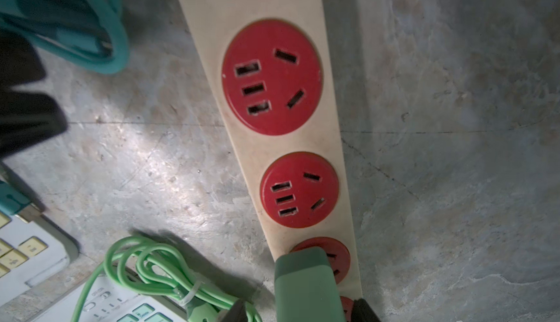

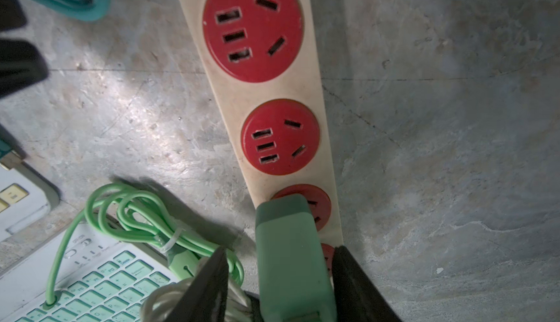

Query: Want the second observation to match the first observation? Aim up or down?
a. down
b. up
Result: b
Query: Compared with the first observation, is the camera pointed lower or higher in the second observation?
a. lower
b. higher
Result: a
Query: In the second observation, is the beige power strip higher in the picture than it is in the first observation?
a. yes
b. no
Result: a
